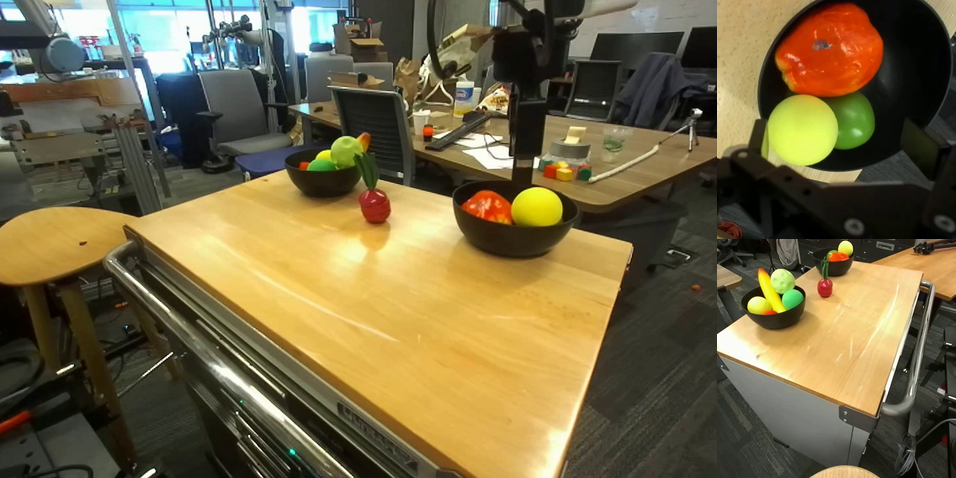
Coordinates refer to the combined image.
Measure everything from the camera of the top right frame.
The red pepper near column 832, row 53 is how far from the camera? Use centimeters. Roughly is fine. 18
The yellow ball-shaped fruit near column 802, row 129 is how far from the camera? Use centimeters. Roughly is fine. 18
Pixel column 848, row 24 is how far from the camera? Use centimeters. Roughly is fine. 18
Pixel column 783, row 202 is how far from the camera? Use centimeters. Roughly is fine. 8
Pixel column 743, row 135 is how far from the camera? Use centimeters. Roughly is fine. 28
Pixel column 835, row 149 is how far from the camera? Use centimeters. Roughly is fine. 27
